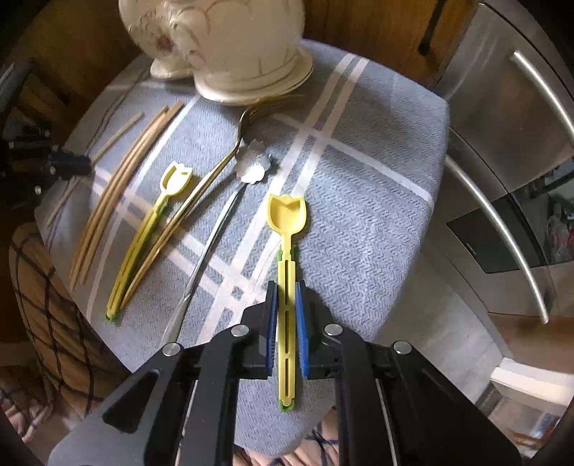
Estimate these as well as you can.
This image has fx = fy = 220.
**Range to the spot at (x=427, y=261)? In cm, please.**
Roughly 61.8 centimeters

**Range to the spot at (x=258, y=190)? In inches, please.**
Roughly 5.7 inches

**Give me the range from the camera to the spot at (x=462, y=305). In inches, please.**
Roughly 23.1 inches

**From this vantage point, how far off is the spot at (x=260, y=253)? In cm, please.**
Roughly 13.7 centimeters

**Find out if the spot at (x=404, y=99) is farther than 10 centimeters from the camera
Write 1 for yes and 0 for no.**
1

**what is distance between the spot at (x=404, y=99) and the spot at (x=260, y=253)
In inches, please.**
Roughly 7.4 inches

